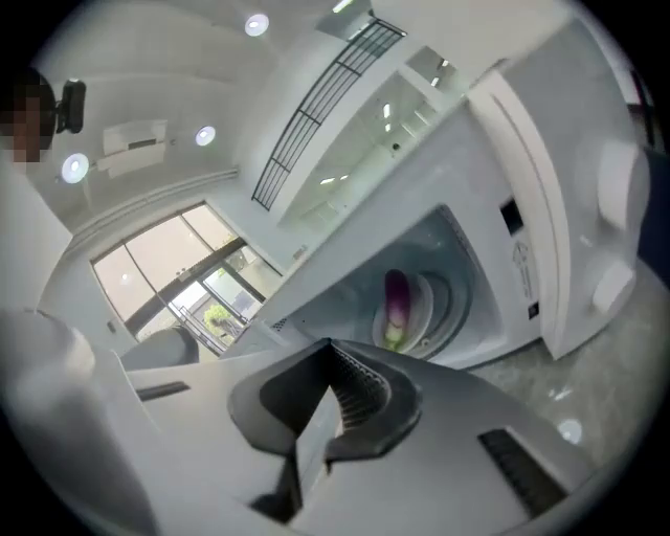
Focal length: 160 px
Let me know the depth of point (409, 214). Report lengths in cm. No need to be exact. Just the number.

9

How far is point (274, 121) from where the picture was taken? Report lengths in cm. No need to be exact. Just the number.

295

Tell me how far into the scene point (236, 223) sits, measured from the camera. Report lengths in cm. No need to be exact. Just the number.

379

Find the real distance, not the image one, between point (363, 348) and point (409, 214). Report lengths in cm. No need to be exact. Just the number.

9

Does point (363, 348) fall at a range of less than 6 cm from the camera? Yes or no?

no

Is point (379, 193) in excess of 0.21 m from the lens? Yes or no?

no

